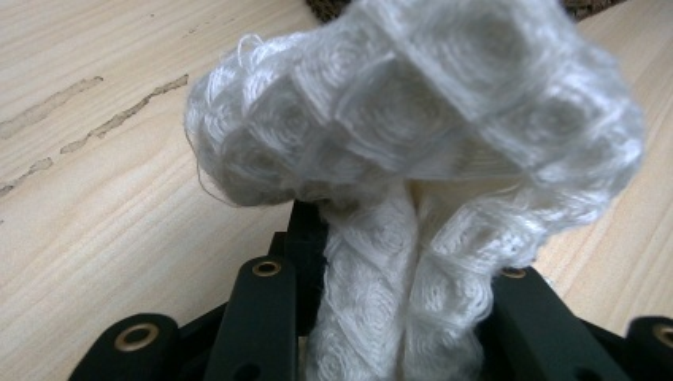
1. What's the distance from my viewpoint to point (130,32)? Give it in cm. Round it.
17cm
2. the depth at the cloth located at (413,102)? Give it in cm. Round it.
5cm
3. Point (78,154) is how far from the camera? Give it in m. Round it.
0.14m
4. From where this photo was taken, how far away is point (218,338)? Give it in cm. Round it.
5cm
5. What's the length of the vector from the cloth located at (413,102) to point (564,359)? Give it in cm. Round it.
4cm
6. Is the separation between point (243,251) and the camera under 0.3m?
yep
